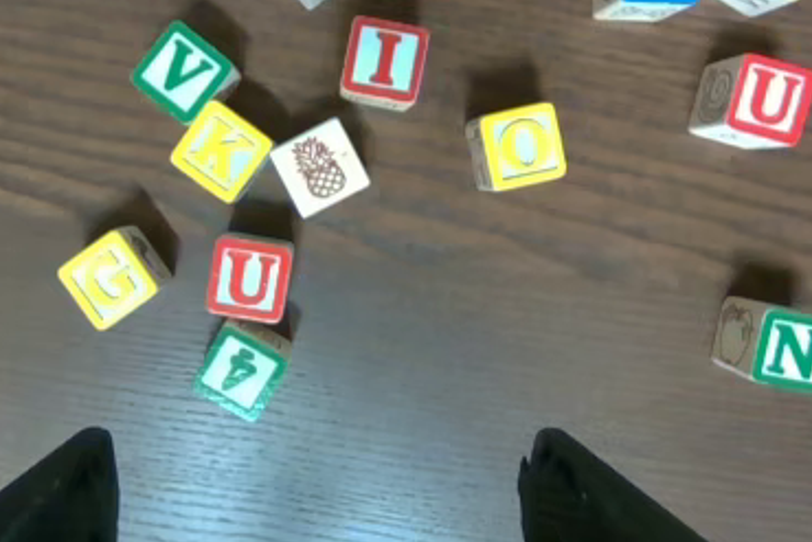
1. is the yellow-faced cube at 516,139 over 5 cm wide
True or false?
False
2. How wide is the pineapple-picture cube at 317,161 where the fingers would close on it? (Unit: centimeters) Leave out the unit.
3.0
3. Is the yellow cube at 117,273 small enough across to fit a 5 cm opening? True or false?
True
4. Work out how far the yellow-faced cube at 516,139 is from the camera's viewpoint. (Unit: centimeters) Leave out the unit.
27.7
5. How far is the yellow cube at 117,273 from me, looking through this camera? (Unit: centimeters) Leave out the unit.
28.2
6. How much distance lies between the pineapple-picture cube at 317,161 and the yellow cube at 117,273, point to point? (Unit: centimeters) Leave out the unit.
9.0
7. The pineapple-picture cube at 317,161 is how far from the camera? (Unit: centimeters) Leave out the unit.
27.8
